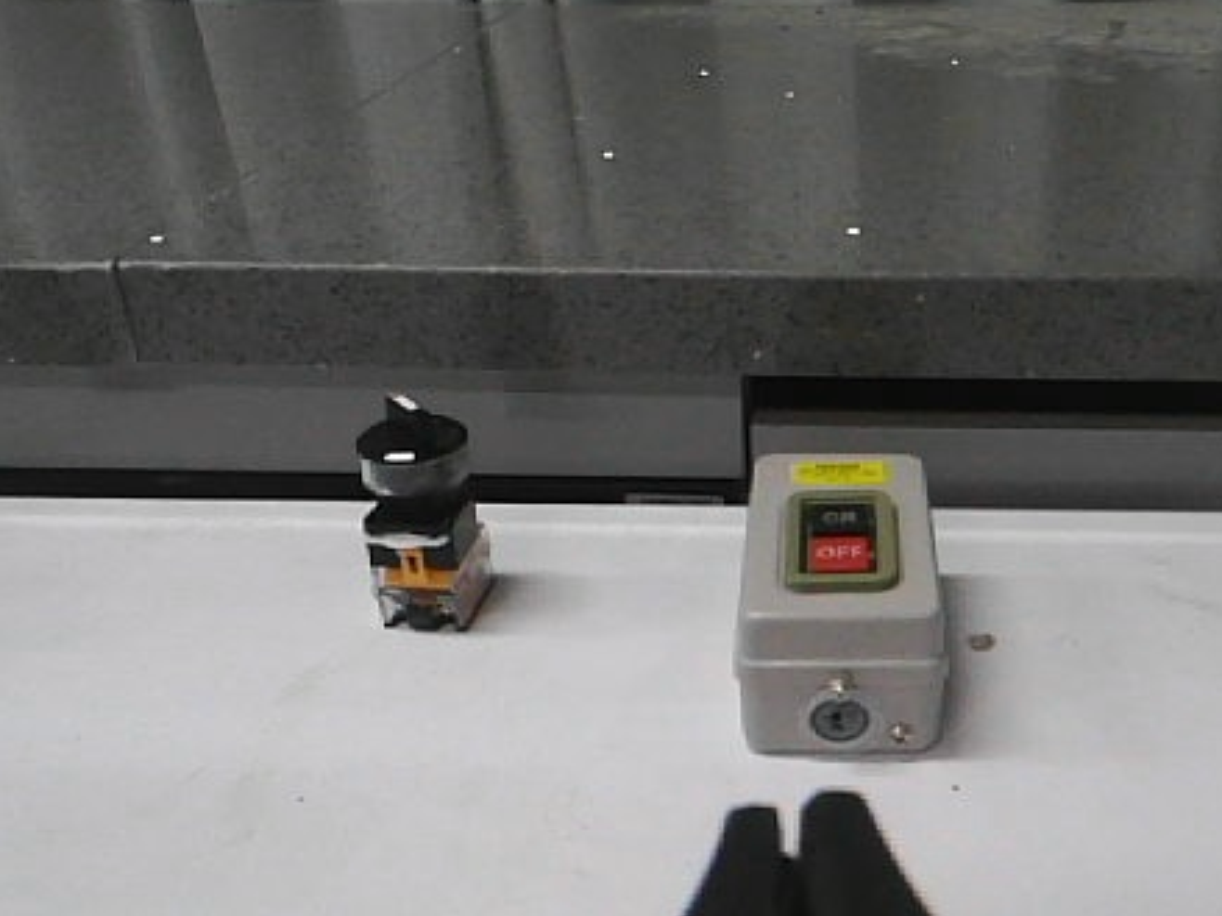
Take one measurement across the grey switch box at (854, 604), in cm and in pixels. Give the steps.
Physical size ≈ 5.5 cm
Opposite edges: (741, 604), (942, 604)
Size in pixels = 942 − 741 = 201 px
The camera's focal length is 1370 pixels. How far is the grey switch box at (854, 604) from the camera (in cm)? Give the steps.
Distance from the camera = focal length × physical size ÷ size in pixels = 1370 × 5.5 ÷ 201 = 37.5 cm
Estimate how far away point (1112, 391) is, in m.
0.507
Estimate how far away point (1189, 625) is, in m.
0.452
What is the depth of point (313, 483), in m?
0.543
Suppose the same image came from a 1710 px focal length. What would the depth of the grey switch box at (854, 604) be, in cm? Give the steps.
Distance from the camera = focal length × physical size ÷ size in pixels = 1710 × 5.5 ÷ 201 = 46.8 cm
